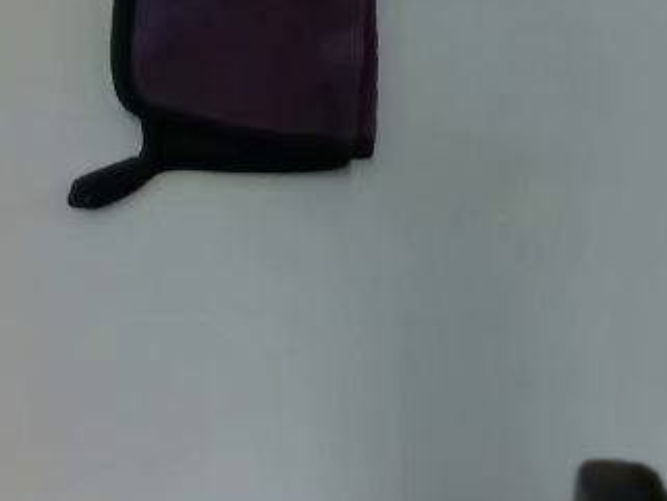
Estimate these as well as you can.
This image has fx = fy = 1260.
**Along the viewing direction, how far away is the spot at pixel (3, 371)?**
539 mm or so.

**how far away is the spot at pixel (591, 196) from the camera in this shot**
I'd say 570 mm.

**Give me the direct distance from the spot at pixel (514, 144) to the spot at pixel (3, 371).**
Looks like 246 mm.

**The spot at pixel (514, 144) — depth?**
Maybe 577 mm.

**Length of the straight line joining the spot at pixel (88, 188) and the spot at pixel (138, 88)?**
It's about 50 mm.

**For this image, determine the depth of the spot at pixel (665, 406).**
It's roughly 540 mm from the lens.

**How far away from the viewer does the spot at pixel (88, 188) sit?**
That's 563 mm.

